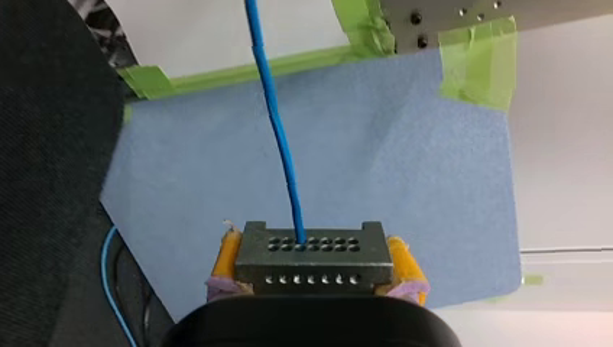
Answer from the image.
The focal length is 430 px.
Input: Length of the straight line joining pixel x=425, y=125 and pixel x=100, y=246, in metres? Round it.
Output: The distance is about 0.55 metres.
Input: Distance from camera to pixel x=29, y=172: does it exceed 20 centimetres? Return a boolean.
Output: true
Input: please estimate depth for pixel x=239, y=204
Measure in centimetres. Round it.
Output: Around 72 centimetres.
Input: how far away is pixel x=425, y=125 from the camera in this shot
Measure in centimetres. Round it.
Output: It's about 63 centimetres away.
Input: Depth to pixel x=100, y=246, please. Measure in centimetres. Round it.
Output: It's roughly 72 centimetres from the lens.
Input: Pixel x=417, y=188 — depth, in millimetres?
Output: 680 millimetres or so.
